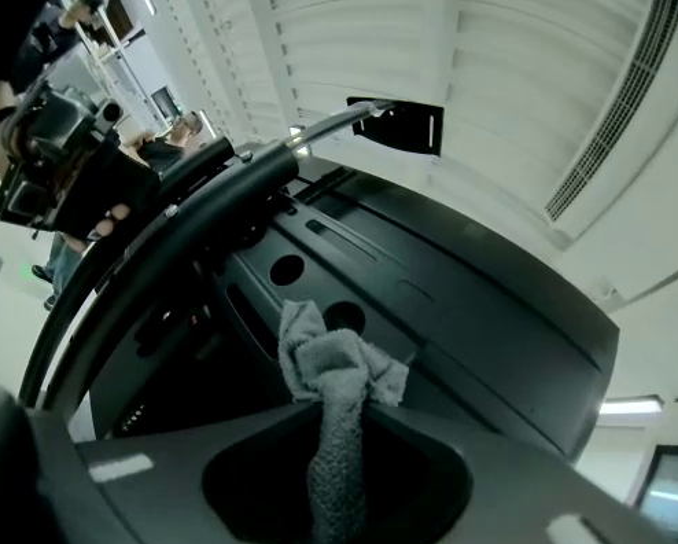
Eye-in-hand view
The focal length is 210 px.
Question: The spot at [168, 194] vs the spot at [496, 361]: how much deeper into the scene is the first (millimeters)?
Answer: 128 mm.

Question: Give me the range from the camera to the spot at [479, 140]. Give it in millimeters.
Answer: 1120 mm.

Question: Estimate how far from the lens the spot at [363, 300] is. Give it in millimeters.
Answer: 142 mm.

